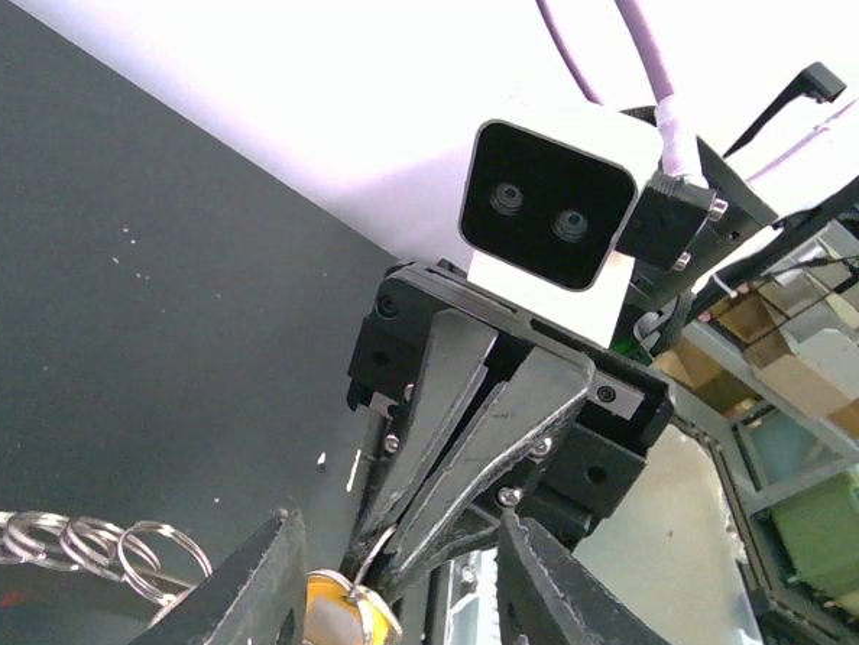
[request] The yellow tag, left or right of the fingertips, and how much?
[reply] Close to 0.014m left.
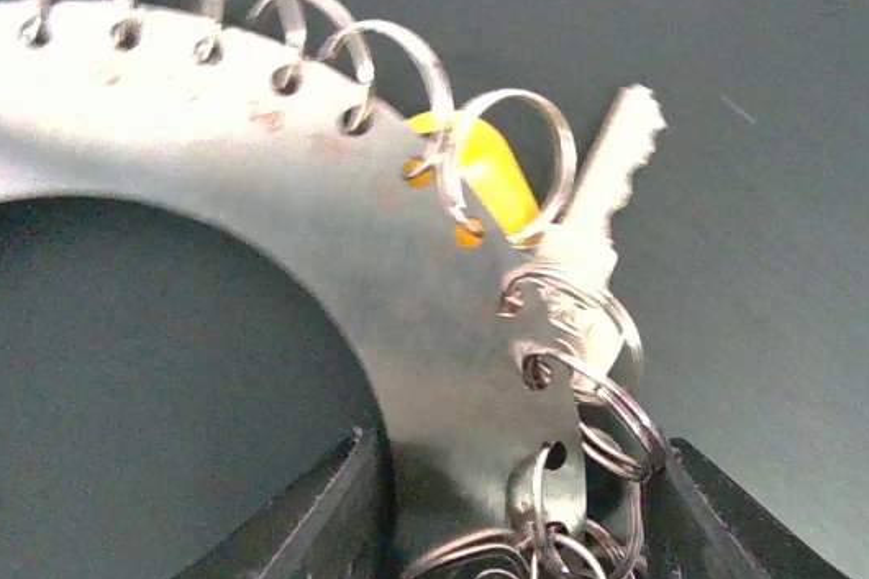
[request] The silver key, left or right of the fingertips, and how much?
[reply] Close to 0.010m right.
